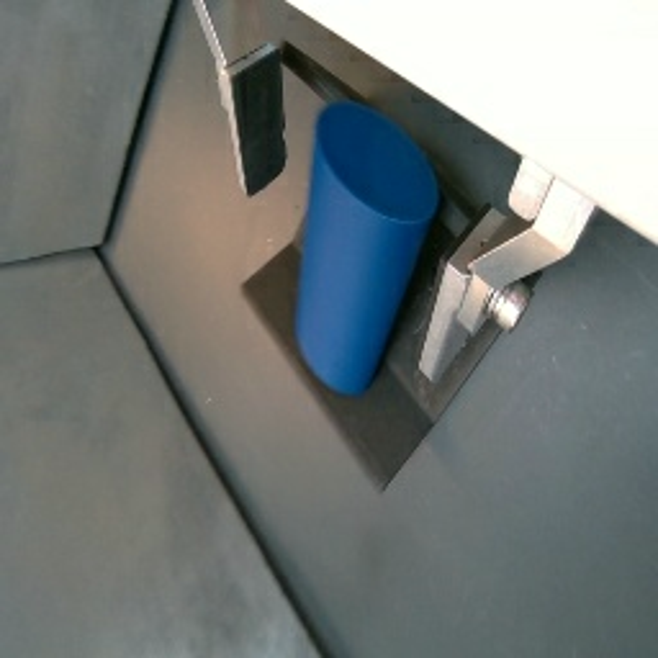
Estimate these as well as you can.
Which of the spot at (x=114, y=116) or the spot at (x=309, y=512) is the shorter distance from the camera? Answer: the spot at (x=309, y=512)
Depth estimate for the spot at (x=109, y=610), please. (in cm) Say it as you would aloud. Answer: twenty-eight centimetres
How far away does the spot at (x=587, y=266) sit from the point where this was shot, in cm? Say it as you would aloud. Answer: eighteen centimetres
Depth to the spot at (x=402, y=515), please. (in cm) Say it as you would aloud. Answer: twenty-four centimetres
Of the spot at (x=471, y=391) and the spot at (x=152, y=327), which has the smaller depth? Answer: the spot at (x=471, y=391)
